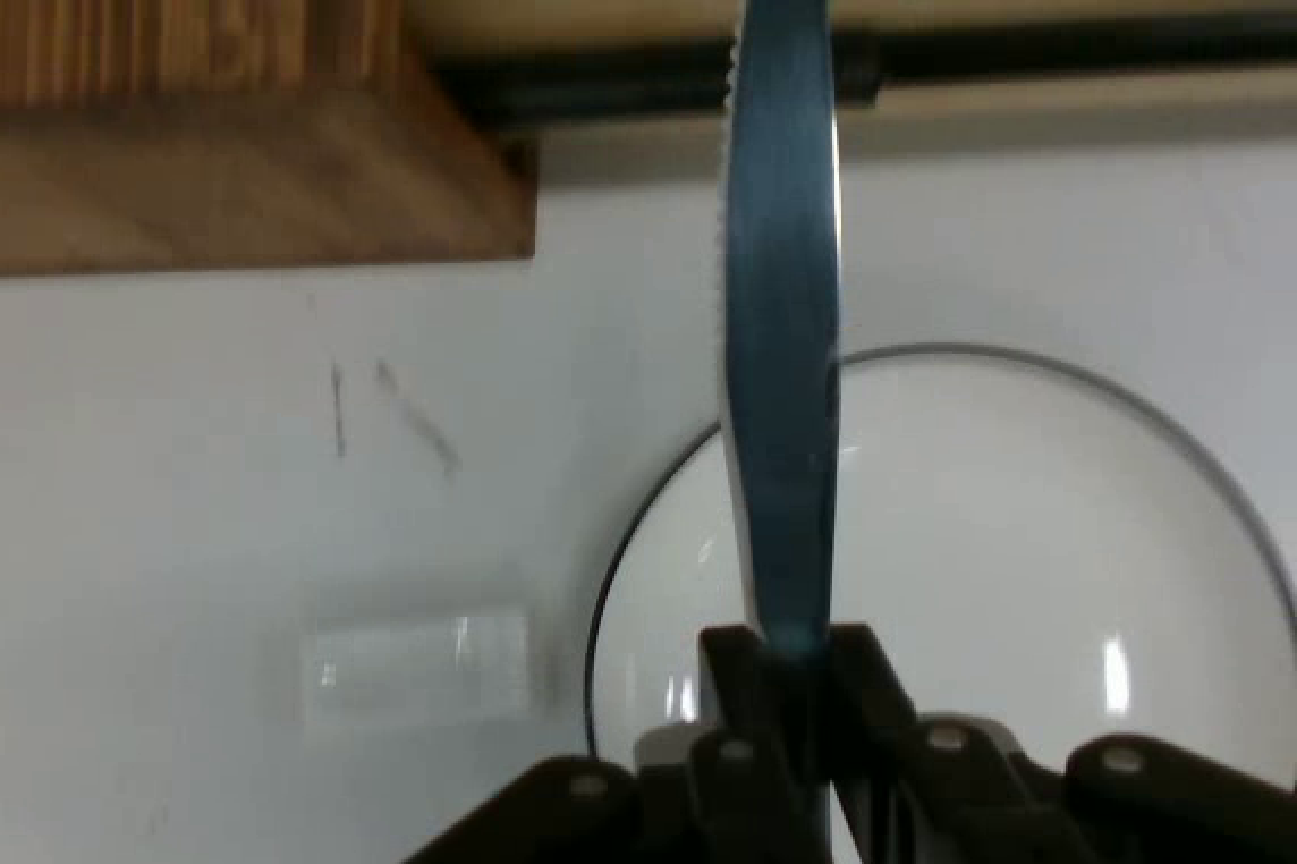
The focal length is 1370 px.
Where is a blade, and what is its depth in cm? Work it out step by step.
Position in the image: (781, 187)
Opposite edges: (724, 328), (837, 328)
Apparent size = 837 − 724 = 113 px
Actual size ≈ 1.4 cm
Depth = focal length × actual size / apparent size = 1370 × 1.4 / 113 = 17.0 cm
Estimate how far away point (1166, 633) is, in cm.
37.4
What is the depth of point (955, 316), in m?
0.401
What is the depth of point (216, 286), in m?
0.451
